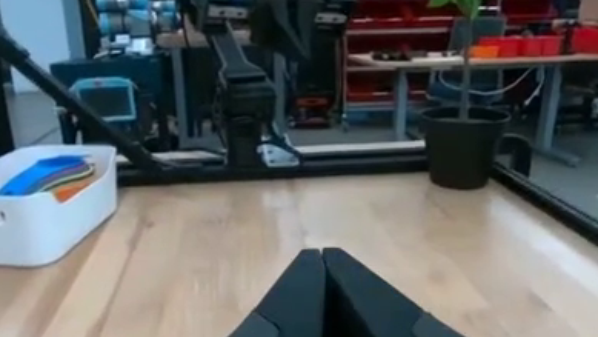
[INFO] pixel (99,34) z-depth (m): 2.78
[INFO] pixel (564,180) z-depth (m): 3.10
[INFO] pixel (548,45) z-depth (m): 3.23
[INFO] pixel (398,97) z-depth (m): 3.43
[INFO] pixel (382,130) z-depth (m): 4.33
